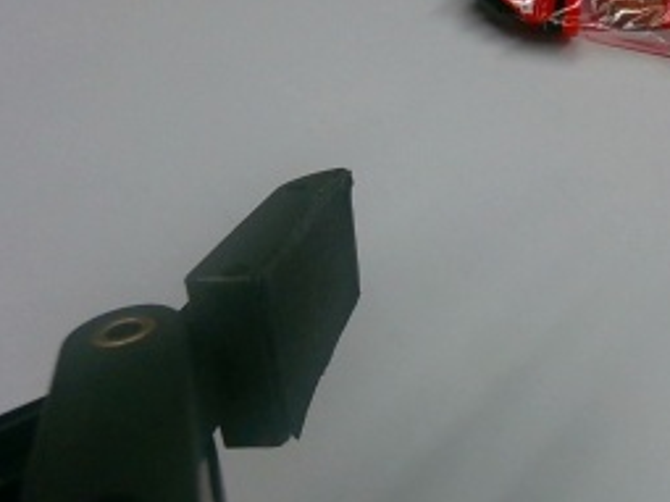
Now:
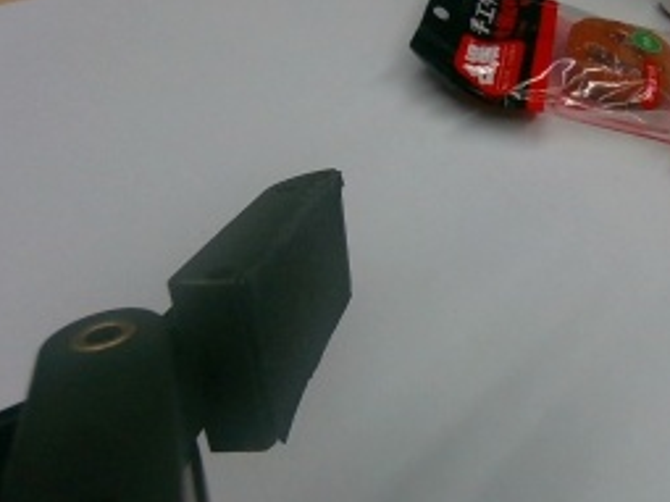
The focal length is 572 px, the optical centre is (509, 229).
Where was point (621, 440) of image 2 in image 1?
[653, 280]
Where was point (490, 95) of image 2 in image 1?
[530, 22]
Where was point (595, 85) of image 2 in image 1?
[621, 13]
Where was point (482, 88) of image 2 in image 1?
[523, 16]
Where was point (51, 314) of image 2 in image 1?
[202, 188]
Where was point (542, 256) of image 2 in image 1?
[582, 148]
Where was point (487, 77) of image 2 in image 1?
[527, 7]
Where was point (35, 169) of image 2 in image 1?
[170, 86]
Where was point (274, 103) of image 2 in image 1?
[349, 33]
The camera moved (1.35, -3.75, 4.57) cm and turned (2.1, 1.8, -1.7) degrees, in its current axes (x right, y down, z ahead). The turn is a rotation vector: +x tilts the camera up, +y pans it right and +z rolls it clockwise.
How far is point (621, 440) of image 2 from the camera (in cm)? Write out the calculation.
Match in image 1: (653, 280)
Lens distortion: small
Without the rotation = (653, 280) rotated by (-2.1, -1.8, 1.7) degrees = (633, 305)
Parallax in y = 305 - 440 = -135 px
Pixels from centre = 305 - 229 = 76 px
Depth = (focal length * move down - pixels from centre * move ahead) / parallax = (572 * (-3.75) - 76 * 4.57) / (-135) = (-2145 - 347.32) / (-135) = -2492.32 / (-135) = 18.5 cm
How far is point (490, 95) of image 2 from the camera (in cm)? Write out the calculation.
Match in image 1: (530, 22)
Lens distortion: small
Without the rotation = (530, 22) rotated by (-2.1, -1.8, 1.7) degrees = (518, 46)
Parallax in y = 46 - 95 = -49 px
Pixels from centre = 46 - 229 = -183 px
Depth = (focal length * move down - pixels from centre * move ahead) / parallax = (572 * (-3.75) - (-183) * 4.57) / (-49) = (-2145 - (-836.31)) / (-49) = -1308.69 / (-49) = 26.7 cm
